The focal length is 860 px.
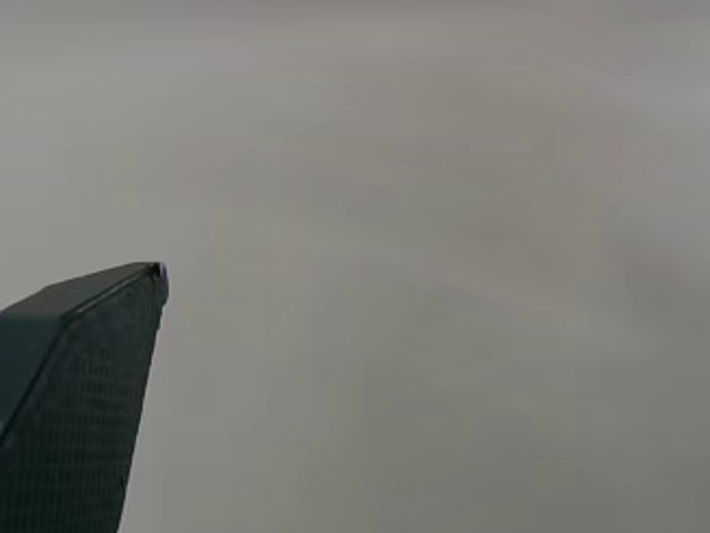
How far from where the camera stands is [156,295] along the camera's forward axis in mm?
101

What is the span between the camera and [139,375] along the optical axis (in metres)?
0.094

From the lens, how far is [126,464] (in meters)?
0.089

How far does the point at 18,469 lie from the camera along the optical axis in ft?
0.211

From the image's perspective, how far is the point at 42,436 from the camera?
0.222 ft

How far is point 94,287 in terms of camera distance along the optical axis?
0.286 feet

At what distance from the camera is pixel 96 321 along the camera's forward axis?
0.264 feet

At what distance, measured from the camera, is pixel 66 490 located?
7.3 cm
